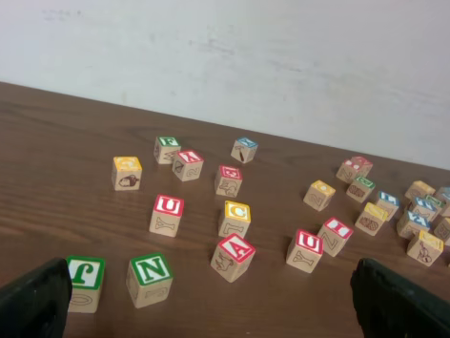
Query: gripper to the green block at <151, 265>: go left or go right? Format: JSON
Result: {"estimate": "left"}
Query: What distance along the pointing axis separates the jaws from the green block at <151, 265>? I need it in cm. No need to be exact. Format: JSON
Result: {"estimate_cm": 13}
